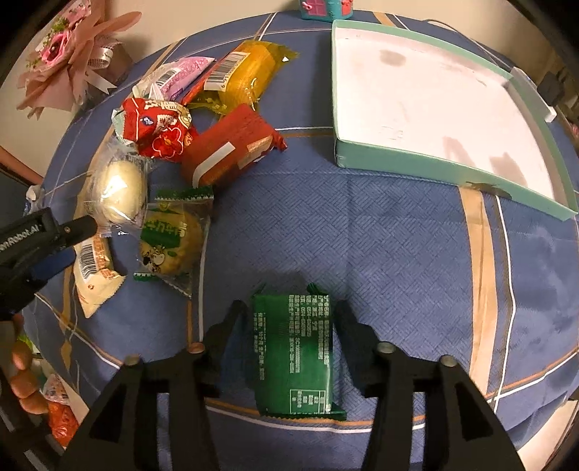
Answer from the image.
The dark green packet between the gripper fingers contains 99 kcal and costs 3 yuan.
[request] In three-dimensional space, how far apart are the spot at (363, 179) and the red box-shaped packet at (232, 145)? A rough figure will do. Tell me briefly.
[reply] Estimated: 92 mm.
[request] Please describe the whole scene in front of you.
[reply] Several small wrapped snacks in different colours are gathered on a dark blue cloth with tan and white stripes. An empty tray with a white inside and a pale green rim sits at the upper right, and something like a pink bouquet is in the upper left corner. A dark green packet lies between the black gripper fingers at the bottom.
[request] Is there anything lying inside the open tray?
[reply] No, the tray is empty.
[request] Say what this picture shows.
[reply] A black gripper is positioned around a dark green packet on a striped blue cloth, with other colourful snacks and an empty tray nearby.
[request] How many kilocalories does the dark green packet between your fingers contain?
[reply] 99 kcal
